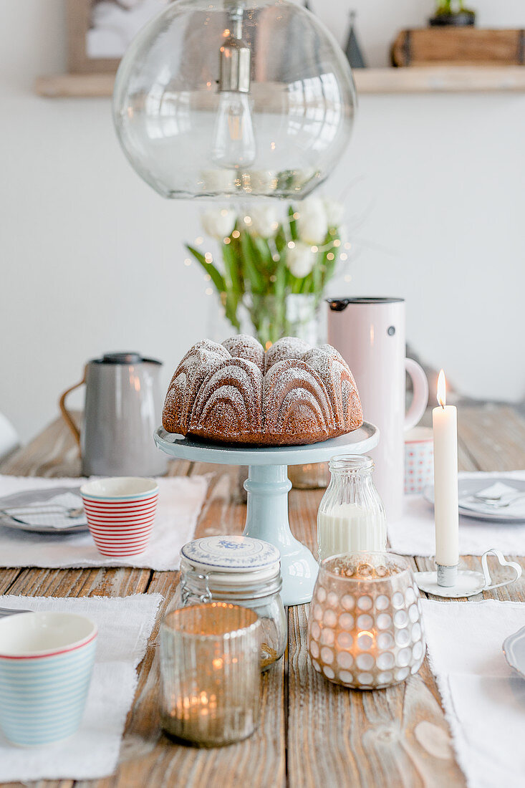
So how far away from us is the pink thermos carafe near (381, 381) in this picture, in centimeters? 156.1
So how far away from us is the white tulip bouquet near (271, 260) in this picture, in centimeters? 203.2
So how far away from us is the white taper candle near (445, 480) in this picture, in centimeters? 127.3
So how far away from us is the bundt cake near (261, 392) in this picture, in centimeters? 128.7
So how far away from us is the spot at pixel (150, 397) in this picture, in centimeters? 175.6
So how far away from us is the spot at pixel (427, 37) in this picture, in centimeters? 277.5
